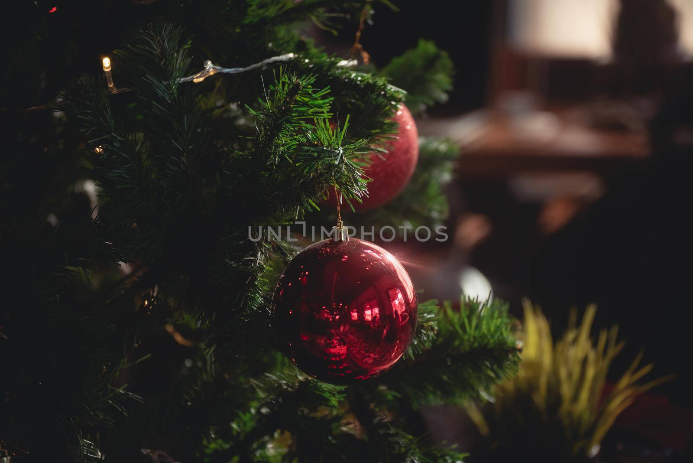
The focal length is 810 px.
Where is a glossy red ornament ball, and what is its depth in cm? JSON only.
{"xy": [344, 310], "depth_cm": 44.0}
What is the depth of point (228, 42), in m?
0.507
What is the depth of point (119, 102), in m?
0.492
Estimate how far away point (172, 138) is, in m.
0.452
